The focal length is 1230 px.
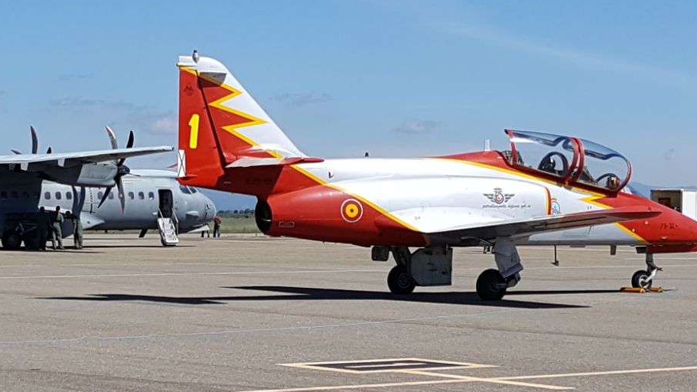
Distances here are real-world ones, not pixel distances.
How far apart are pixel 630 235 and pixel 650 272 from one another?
58.6 inches

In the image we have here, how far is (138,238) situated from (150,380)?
58.8 meters

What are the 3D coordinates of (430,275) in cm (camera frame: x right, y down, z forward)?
(152, 148, 2305)

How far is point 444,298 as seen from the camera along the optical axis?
23.0 metres

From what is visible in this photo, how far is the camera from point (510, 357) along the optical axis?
13.4 m

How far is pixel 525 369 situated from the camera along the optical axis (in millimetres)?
12296

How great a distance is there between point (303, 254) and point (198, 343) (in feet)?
104

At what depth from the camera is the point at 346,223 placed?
20.9 metres

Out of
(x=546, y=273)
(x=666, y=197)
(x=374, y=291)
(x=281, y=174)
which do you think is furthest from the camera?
(x=666, y=197)

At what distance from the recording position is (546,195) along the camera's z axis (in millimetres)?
22640

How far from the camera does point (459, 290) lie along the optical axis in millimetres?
25493

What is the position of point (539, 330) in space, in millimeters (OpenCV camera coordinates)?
(2547, 1797, 16643)

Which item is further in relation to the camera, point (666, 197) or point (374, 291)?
point (666, 197)

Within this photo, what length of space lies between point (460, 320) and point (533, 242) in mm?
5197

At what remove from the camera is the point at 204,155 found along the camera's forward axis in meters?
21.1

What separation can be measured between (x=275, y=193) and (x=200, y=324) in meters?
4.58

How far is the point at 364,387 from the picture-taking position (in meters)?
10.8

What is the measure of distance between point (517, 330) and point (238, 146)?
681 cm

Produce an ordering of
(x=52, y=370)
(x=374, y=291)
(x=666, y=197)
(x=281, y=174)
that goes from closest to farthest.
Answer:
(x=52, y=370) < (x=281, y=174) < (x=374, y=291) < (x=666, y=197)

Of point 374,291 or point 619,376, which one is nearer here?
point 619,376

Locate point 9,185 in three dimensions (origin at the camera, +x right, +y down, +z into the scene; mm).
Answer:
(-13128, -405, 46674)

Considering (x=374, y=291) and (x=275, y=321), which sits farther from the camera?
(x=374, y=291)

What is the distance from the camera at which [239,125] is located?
21474 mm
